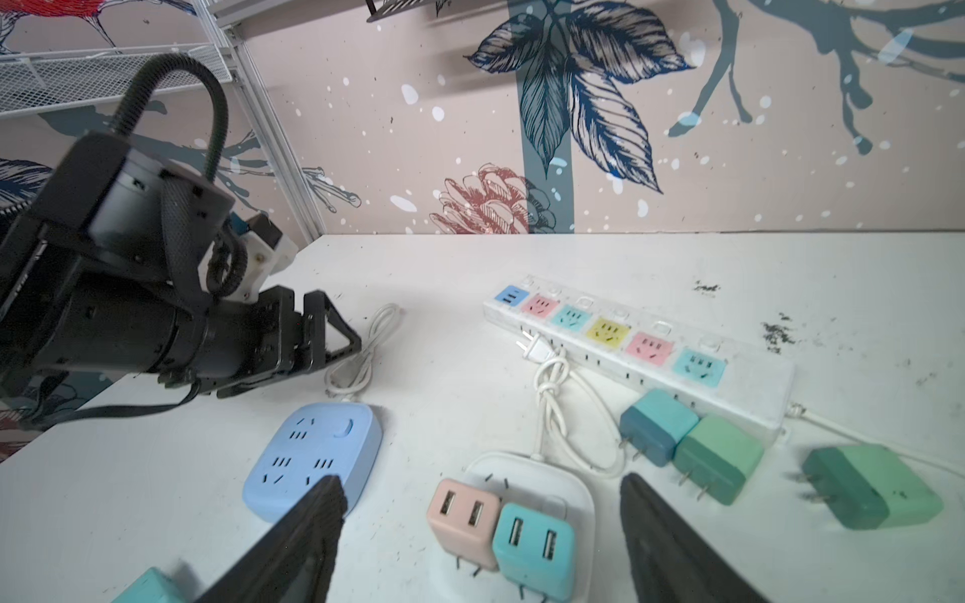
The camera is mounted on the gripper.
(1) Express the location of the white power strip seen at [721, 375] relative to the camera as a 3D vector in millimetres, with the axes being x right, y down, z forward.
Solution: (203, 63, 285)
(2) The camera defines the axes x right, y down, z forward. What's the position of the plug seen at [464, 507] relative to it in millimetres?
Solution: (-10, 114, 194)
